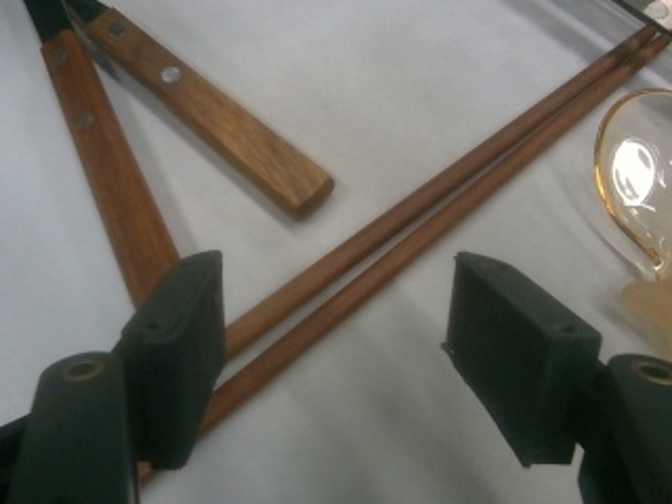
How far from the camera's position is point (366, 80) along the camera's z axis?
15.0 centimetres

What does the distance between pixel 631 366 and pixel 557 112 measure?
101 millimetres

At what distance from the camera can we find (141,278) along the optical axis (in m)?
0.12

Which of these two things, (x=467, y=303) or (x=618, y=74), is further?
(x=618, y=74)

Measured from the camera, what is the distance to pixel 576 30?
15.8 centimetres

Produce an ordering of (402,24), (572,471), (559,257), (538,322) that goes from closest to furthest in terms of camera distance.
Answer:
(538,322), (572,471), (559,257), (402,24)

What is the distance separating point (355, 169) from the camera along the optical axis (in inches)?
5.48

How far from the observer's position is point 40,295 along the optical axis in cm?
12.3

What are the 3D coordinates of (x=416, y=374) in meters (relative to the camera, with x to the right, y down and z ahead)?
(0.021, 0.032, 0.120)

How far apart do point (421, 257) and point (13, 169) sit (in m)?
0.13

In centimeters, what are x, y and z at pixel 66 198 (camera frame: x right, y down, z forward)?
(-8.3, -1.7, 13.3)

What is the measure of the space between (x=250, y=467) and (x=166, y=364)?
5.9 centimetres

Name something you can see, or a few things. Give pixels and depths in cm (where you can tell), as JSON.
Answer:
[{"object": "chopsticks", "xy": [425, 234], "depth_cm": 13.1}, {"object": "clear spoon", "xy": [656, 179]}]

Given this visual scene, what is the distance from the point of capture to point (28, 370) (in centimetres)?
11.6

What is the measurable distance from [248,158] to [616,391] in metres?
0.10

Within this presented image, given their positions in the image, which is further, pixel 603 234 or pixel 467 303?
pixel 603 234

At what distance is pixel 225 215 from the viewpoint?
0.13 m

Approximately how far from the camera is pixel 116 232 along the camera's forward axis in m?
0.12
